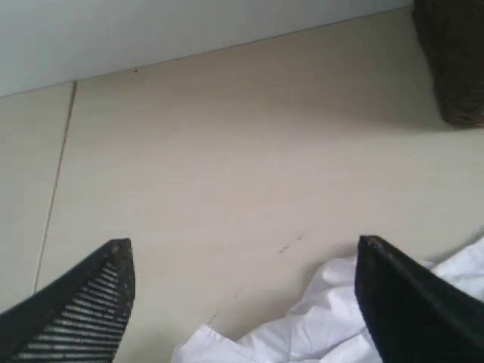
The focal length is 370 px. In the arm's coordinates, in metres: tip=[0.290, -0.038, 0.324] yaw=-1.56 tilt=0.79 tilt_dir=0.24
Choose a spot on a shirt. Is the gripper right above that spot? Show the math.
Shirt: pixel (325, 329)
Spot straight below the gripper: (307, 307)
Offset right in the picture ~ 0.019 m
Offset up in the picture ~ -0.022 m
Picture right, in the arm's axes = (cos(yaw), sin(yaw)) = (cos(-1.56), sin(-1.56)) = (0.011, -1.000)
Picture up, in the arm's axes = (-sin(yaw), cos(yaw)) = (1.000, 0.011)
Move = offset right * picture right + offset up * picture up = 0.019 * (0.011, -1.000) + (-0.022) * (1.000, 0.011) = (-0.022, -0.019) m
New position = tip + move = (0.290, -0.038) + (-0.022, -0.019) = (0.268, -0.057) m
Distance to move = sqrt((-0.022)**2 + (-0.019)**2) = 0.029 m
Lined up (within 0.02 m)? 0.029 >= 0.02, so no
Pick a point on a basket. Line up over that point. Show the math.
Basket: pixel (454, 61)
Spot straight below the gripper: (307, 307)
Offset right in the picture ~ 0.190 m
Offset up in the picture ~ 0.269 m
Picture right, in the arm's axes = (cos(yaw), sin(yaw)) = (cos(-1.56), sin(-1.56)) = (0.011, -1.000)
Picture up, in the arm's axes = (-sin(yaw), cos(yaw)) = (1.000, 0.011)
Move = offset right * picture right + offset up * picture up = 0.190 * (0.011, -1.000) + 0.269 * (1.000, 0.011) = (0.271, -0.187) m
New position = tip + move = (0.290, -0.038) + (0.271, -0.187) = (0.561, -0.225) m
Distance to move = sqrt(0.271**2 + (-0.187)**2) = 0.329 m
Lined up already (within 0.02 m)? 0.329 >= 0.02, so no
